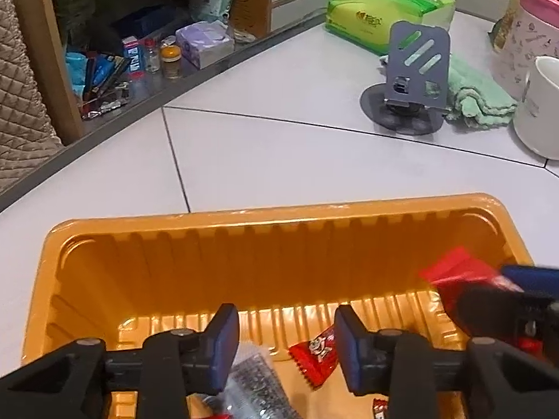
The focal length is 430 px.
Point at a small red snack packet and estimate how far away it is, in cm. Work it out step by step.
Pixel: (316, 351)
Opposite edges: (310, 339), (330, 376)
Span in the image = sqrt((330 - 310)^2 + (376 - 339)^2) = 42 px
True span ≈ 2.5 cm
Depth = focal length * true span / span in the image = 430 * 2.5 / 42 = 25.6 cm
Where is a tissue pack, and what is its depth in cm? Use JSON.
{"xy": [390, 0], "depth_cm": 44.7}
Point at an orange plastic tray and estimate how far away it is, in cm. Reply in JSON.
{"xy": [207, 260], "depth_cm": 23.6}
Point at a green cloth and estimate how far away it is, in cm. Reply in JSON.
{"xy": [477, 93], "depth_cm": 39.2}
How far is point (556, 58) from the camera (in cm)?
37.4
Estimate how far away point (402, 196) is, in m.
0.343
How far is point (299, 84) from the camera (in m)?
0.440
